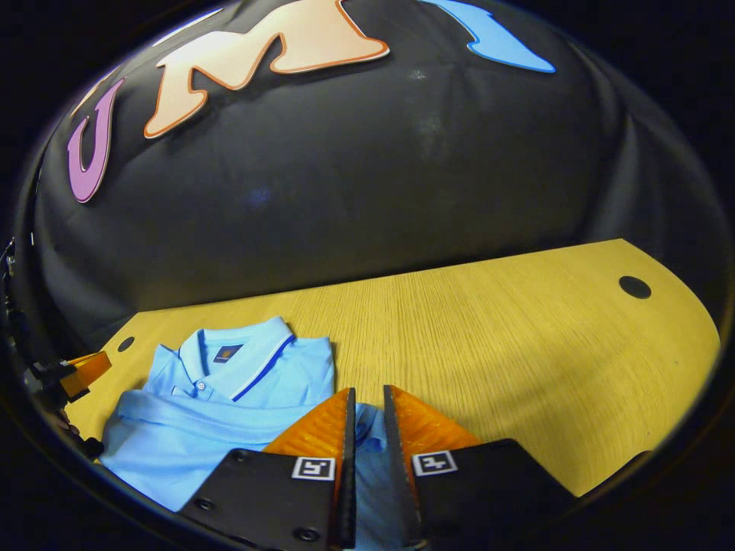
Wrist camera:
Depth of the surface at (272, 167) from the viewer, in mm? 262 millimeters
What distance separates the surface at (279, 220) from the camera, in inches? 11.9 inches
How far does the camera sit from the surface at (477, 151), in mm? 254 millimeters
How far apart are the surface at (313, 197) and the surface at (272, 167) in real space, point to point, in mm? 70 millimeters
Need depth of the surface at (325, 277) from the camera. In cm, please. 35.3 centimeters
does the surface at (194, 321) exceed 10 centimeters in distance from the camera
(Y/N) Y
